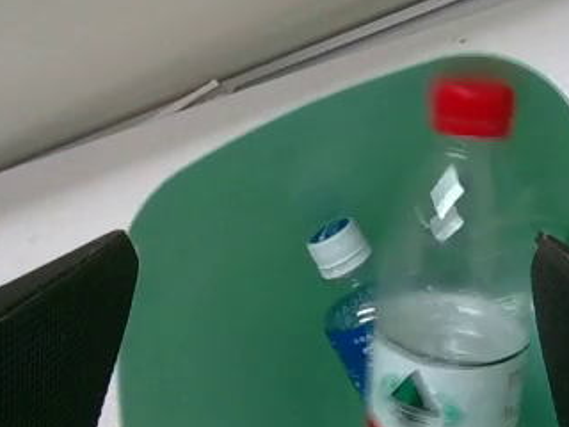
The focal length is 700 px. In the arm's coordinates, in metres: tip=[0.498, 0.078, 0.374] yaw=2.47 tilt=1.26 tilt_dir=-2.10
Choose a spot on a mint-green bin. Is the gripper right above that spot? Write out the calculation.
Mint-green bin: pixel (242, 411)
Where the gripper would land: (505, 339)
Offset right in the picture ≈ -0.126 m
Offset up in the picture ≈ -0.031 m
Picture right, in the arm's axes = (cos(yaw), sin(yaw)) = (cos(2.47), sin(2.47)) = (-0.783, 0.622)
Picture up, in the arm's axes = (-sin(yaw), cos(yaw)) = (-0.622, -0.783)
Move = offset right × picture right + offset up × picture up = -0.126 × (-0.783, 0.622) + (-0.031) × (-0.622, -0.783) = (0.118, -0.054) m
Target = tip + move = (0.498, 0.078) + (0.118, -0.054) = (0.616, 0.024) m
Distance to move = √(0.118² + (-0.054)²) = 0.130 m
Lined up (within 0.02 m)? 0.130 ≥ 0.02, so no
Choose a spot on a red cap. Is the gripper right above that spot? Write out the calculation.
Red cap: pixel (468, 105)
Where the gripper would land: (505, 339)
Offset right in the picture ≈ 0.007 m (measured in the arm's xy plane; from this camera angle, the point appears left of the landing spot)
Offset up in the picture ≈ 0.077 m
Picture right, in the arm's axes = (cos(yaw), sin(yaw)) = (cos(2.47), sin(2.47)) = (-0.783, 0.622)
Picture up, in the arm's axes = (-sin(yaw), cos(yaw)) = (-0.622, -0.783)
Move = offset right × picture right + offset up × picture up = 0.007 × (-0.783, 0.622) + 0.077 × (-0.622, -0.783) = (-0.053, -0.056) m
Target = tip + move = (0.498, 0.078) + (-0.053, -0.056) = (0.445, 0.022) m
Distance to move = √((-0.053)² + (-0.056)²) = 0.077 m
Lined up (within 0.02 m)? 0.077 ≥ 0.02, so no
